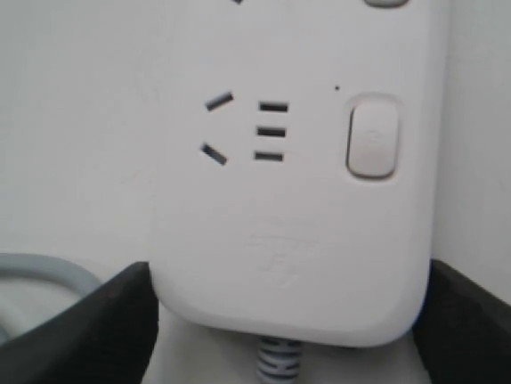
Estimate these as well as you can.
What distance lies between the strip at <285, 215> and the tips of the gripper? Use cm. Roughly is fine. Leave out the unit.
3

